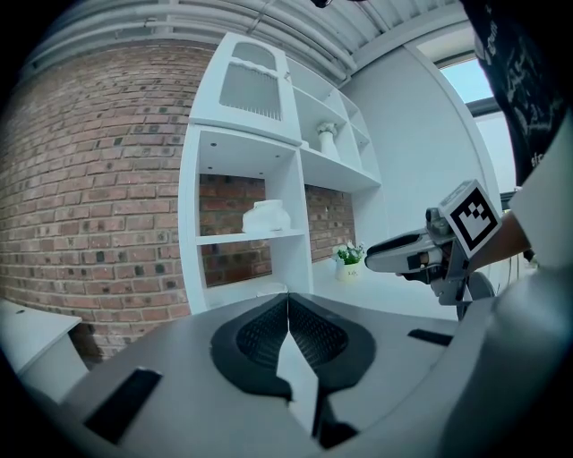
Estimate the distance that separates the point at (233, 124) and the tissues @ (266, 216).
Options: 0.16 metres | 0.23 metres
0.23 metres
What is the distance between the camera and the tissues @ (266, 216)?
Options: 0.17 metres | 0.09 metres | 0.56 metres | 0.31 metres
0.31 metres
what is distance of the point at (344, 122) to the camera
Options: 0.59 metres | 0.35 metres
0.59 metres
When you look at this picture and think about how far things are from the camera, which would you say is nearer, the point at (242, 213) or the point at (214, 252)?
Options: the point at (242, 213) | the point at (214, 252)
the point at (214, 252)
Which one is more distant from the lens: the point at (346, 235) or the point at (253, 109)?
Options: the point at (253, 109) | the point at (346, 235)
the point at (346, 235)
Next, the distance between the point at (214, 252) and the point at (406, 161).
Options: 0.27 metres | 1.16 metres | 0.55 metres | 0.13 metres
1.16 metres
Is the separation between the point at (233, 124) and the camera under 0.18 metres?
Options: Yes | No
No
